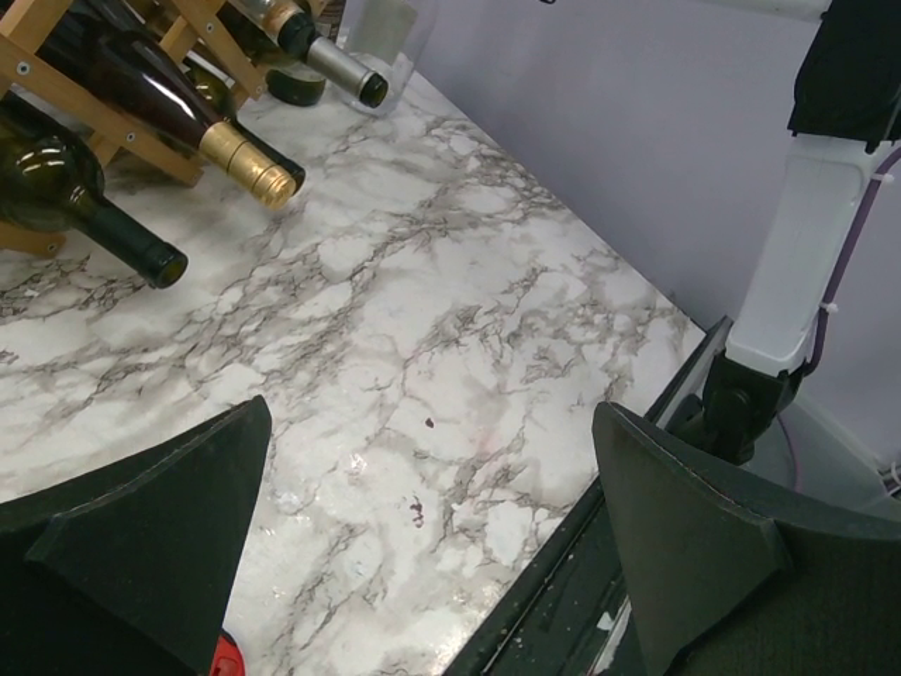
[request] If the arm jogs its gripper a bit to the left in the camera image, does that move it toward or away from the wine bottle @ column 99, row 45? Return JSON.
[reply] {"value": "toward"}
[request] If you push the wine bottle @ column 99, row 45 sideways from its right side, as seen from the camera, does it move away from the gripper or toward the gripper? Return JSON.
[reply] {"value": "away from the gripper"}
